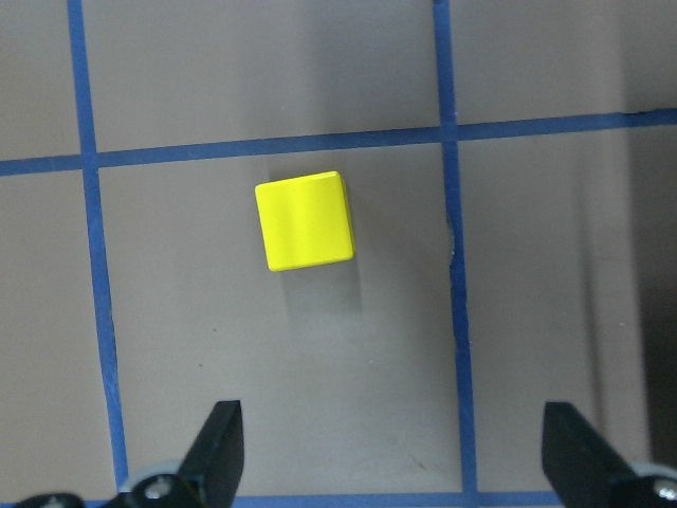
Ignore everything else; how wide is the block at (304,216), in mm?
About 50 mm.
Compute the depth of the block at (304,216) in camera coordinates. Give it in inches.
About 10.8 in.
